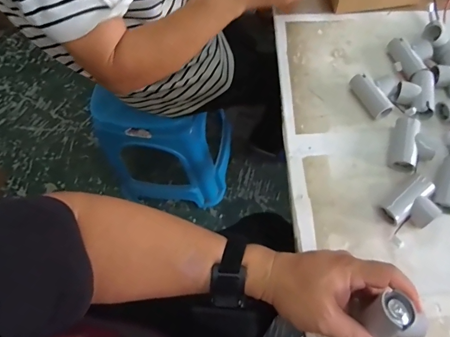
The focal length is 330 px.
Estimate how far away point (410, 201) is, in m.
0.416
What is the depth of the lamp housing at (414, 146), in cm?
47.3
